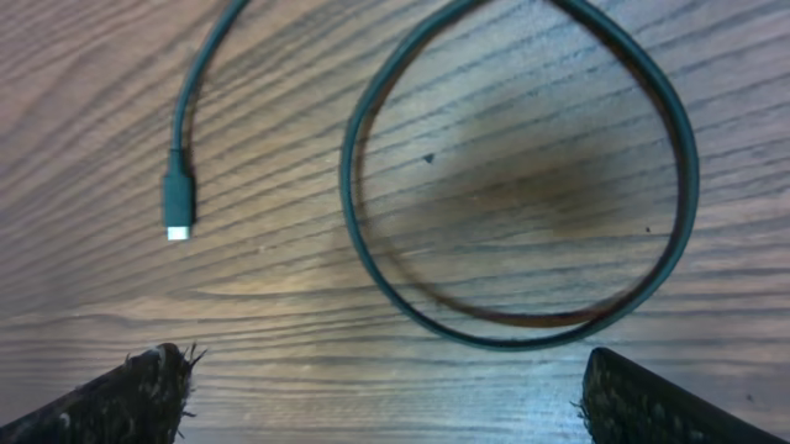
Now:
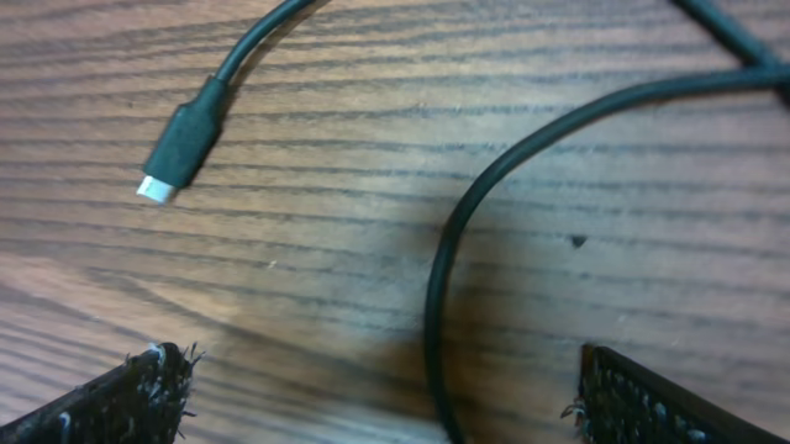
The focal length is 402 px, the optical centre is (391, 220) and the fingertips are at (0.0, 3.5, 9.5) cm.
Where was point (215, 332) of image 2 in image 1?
[252, 301]
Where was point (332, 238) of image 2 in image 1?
[287, 218]
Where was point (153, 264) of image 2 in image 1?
[199, 276]
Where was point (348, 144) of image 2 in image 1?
[269, 155]
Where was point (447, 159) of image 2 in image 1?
[330, 138]
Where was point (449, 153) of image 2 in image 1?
[329, 134]
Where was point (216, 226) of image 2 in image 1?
[221, 238]
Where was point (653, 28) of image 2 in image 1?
out of view
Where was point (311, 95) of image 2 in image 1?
[234, 132]
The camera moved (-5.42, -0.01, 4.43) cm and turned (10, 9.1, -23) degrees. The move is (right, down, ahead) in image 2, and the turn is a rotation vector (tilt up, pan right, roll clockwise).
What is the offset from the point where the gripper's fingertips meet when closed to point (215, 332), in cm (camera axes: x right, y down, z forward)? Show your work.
Same point in image 1: (252, 301)
Lens distortion: small
Corrected for the turn = (252, 301) rotated by (-10, -9.1, 23) degrees = (131, 302)
Parallax in x = 131 - 215 = -84 px
Pixels from centre = 131 - 391 = -260 px
Depth = (focal length * move right - pixels from centre * move ahead) / parallax = (402 * (-5.42) - (-260) * 4.43) / (-84) = (-2178.84 - (-1151.8)) / (-84) = -1027.04 / (-84) = 12.2 cm
Right of the camera = (x - centre x) * depth / focal length = (215 - 391) * 12.2 / 402 = -5.3 cm
Down from the camera = (y - centre y) * depth / focal length = (332 - 220) * 12.2 / 402 = 3.4 cm
From the fingertips = (right, down, depth) - fingertips = (-5.3, 3.4, 12.2) - (0.0, 3.5, 9.5) = (-5.3, -0.1, 2.7) cm
Would the fingertips close on that exact spot? no
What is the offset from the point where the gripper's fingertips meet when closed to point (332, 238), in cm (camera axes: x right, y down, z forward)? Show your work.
Same point in image 1: (287, 218)
Lens distortion: small
Corrected for the turn = (287, 218) rotated by (-10, -9.1, 23) degrees = (212, 232)
Parallax in x = 212 - 332 = -120 px
Pixels from centre = 212 - 391 = -179 px
Depth = (focal length * move right - pixels from centre * move ahead) / parallax = (402 * (-5.42) - (-179) * 4.43) / (-120) = (-2178.84 - (-792.97)) / (-120) = -1385.87 / (-120) = 11.5 cm
Right of the camera = (x - centre x) * depth / focal length = (332 - 391) * 11.5 / 402 = -1.7 cm
Down from the camera = (y - centre y) * depth / focal length = (238 - 220) * 11.5 / 402 = 0.5 cm
From the fingertips = (right, down, depth) - fingertips = (-1.7, 0.5, 11.5) - (0.0, 3.5, 9.5) = (-1.7, -3.0, 2.0) cm
Would the fingertips close on that exact spot? no
